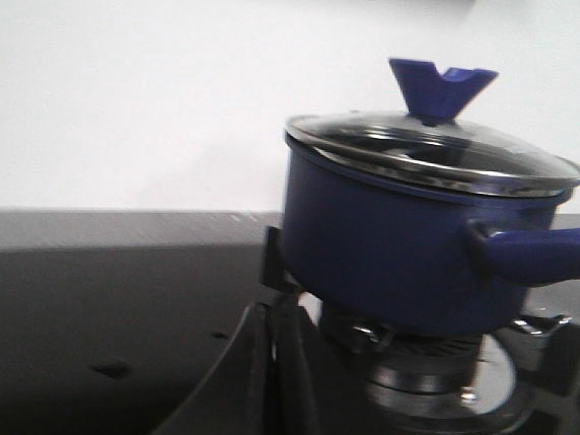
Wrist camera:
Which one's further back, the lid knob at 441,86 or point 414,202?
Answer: The lid knob at 441,86.
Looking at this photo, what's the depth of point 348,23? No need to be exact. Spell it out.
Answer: Fifty-five centimetres.
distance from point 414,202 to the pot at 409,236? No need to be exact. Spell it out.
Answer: Two centimetres.
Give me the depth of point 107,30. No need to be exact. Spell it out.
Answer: Forty-nine centimetres.
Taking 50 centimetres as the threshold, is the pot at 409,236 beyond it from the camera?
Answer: No.
